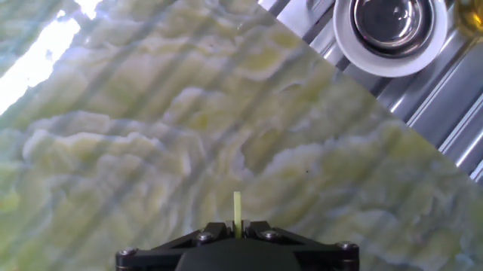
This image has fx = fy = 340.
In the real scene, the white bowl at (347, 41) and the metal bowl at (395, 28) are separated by 43 mm, point to point.
